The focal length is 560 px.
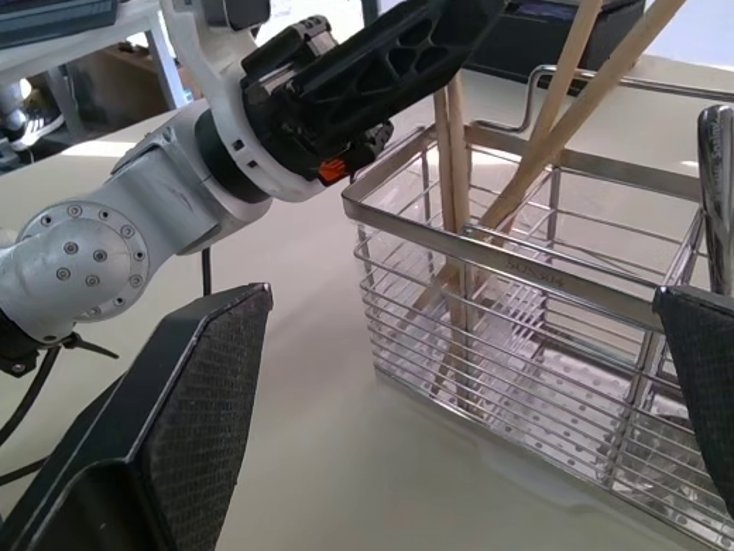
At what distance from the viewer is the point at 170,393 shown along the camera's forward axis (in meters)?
0.065

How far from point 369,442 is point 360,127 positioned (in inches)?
7.26

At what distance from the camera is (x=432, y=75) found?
190mm

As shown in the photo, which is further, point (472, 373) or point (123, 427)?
point (472, 373)

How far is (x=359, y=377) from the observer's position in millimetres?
349

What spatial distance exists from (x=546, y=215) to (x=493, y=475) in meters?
0.138

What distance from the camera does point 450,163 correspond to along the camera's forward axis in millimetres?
274

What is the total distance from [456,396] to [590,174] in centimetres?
14.5

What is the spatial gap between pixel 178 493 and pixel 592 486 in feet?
0.834

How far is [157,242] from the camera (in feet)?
0.819

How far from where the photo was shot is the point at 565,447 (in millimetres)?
292

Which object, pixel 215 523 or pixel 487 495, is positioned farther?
pixel 487 495

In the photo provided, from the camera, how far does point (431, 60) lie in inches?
7.38

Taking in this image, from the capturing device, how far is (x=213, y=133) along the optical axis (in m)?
0.234

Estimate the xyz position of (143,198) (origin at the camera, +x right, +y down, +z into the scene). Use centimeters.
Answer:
(-9.6, -3.3, 24.0)

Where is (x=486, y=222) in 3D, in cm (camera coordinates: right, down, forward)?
(5.7, -2.5, 26.6)

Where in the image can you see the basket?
(566, 335)

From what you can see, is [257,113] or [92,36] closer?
[257,113]
